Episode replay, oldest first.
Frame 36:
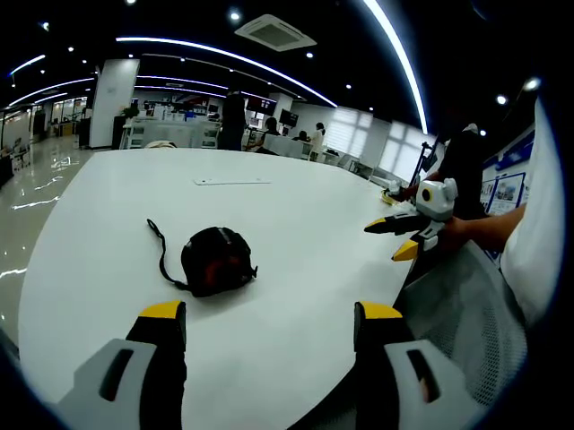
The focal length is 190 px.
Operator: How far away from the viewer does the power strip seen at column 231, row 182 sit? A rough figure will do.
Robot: around 627 millimetres
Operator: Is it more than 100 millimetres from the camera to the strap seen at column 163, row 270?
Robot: yep
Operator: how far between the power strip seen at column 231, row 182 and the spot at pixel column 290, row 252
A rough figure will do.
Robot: around 374 millimetres
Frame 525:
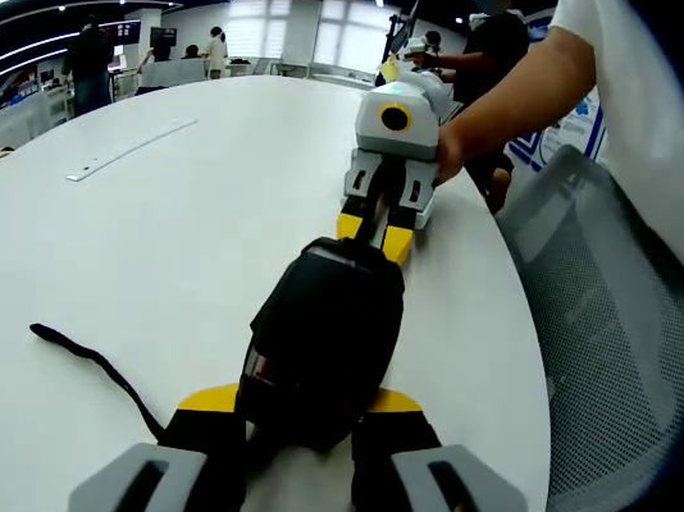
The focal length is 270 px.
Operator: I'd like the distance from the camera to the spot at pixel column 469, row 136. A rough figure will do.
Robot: around 288 millimetres
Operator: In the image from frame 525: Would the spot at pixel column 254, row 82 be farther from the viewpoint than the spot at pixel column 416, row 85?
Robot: yep
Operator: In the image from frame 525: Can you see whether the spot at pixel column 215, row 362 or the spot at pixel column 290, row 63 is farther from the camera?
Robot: the spot at pixel column 290, row 63
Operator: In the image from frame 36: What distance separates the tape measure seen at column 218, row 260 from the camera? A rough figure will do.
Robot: around 197 millimetres
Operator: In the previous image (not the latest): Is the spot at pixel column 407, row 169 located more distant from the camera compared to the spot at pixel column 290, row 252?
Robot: yep
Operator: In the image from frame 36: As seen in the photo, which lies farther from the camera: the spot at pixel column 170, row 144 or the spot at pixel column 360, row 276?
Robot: the spot at pixel column 170, row 144
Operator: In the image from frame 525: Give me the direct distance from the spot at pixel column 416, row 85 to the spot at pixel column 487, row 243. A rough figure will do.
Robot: around 210 millimetres
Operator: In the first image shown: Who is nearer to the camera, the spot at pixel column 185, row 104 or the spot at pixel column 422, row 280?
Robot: the spot at pixel column 422, row 280
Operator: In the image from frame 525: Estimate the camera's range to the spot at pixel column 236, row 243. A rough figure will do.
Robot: around 204 millimetres
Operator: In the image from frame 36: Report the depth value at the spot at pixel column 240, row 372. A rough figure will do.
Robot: around 143 millimetres
